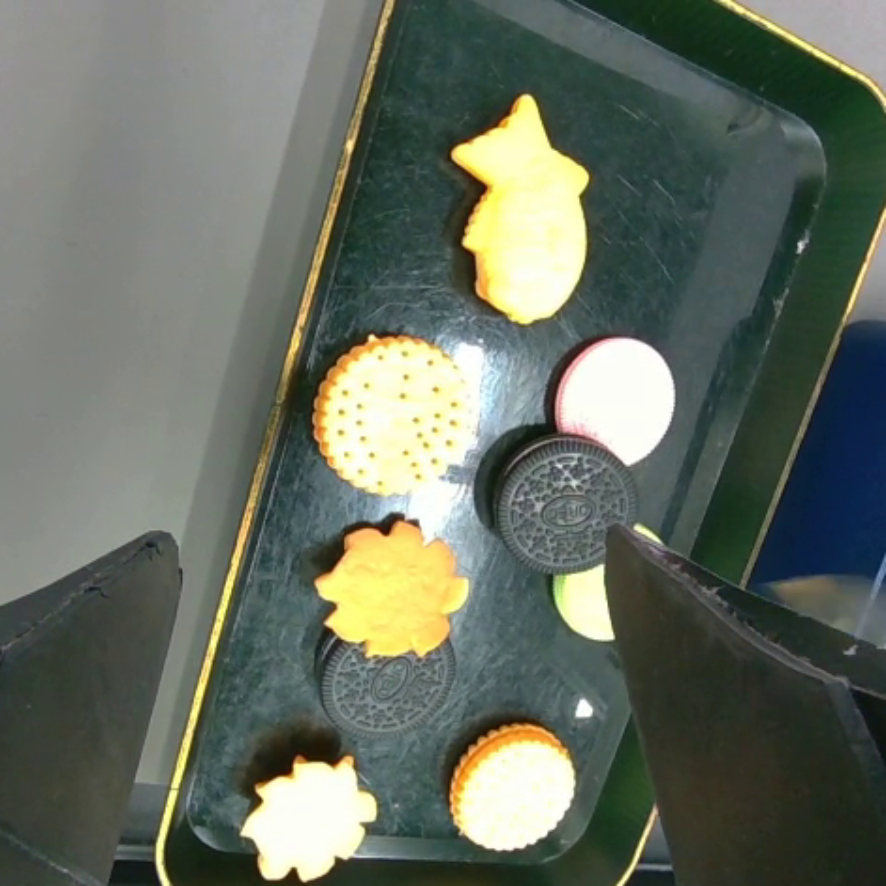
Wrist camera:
With left and right reversed by mistake, which of the orange flower-edged cookie at x=394, y=587 or the black cookie at x=565, y=490 would be picked as 'the one on the right'? Return JSON.
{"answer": "the orange flower-edged cookie"}
To start with the leftmost of the two items in the image, which should the arm pick up, the orange flower-edged cookie at x=394, y=587 or the black cookie at x=565, y=490? Return JSON.
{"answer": "the orange flower-edged cookie"}
If the tray at x=727, y=253 gets towed away from the middle of the image, which side goes last, right or left? Return JSON.
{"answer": "left"}
